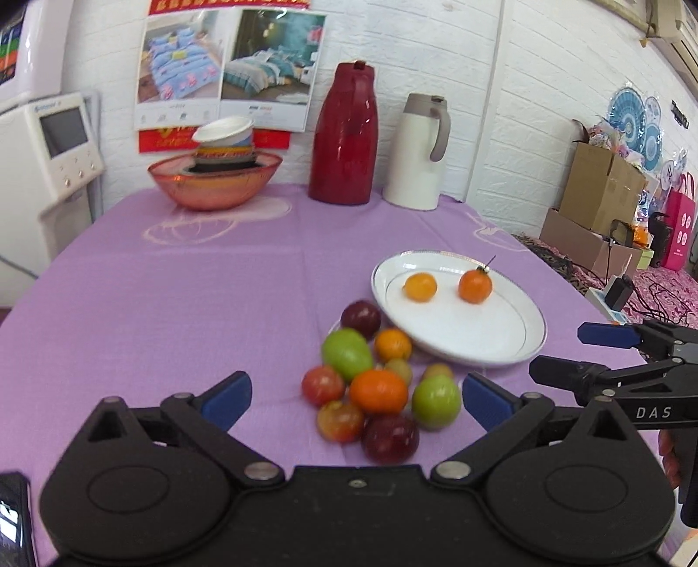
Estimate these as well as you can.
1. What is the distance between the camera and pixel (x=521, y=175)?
81.0 centimetres.
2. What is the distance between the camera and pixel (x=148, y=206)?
53.0 centimetres.
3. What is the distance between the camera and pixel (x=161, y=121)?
52.6 centimetres.
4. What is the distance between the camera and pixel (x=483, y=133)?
71.5 centimetres.
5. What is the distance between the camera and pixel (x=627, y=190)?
68.7 centimetres.
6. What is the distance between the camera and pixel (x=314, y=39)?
50.7 centimetres.
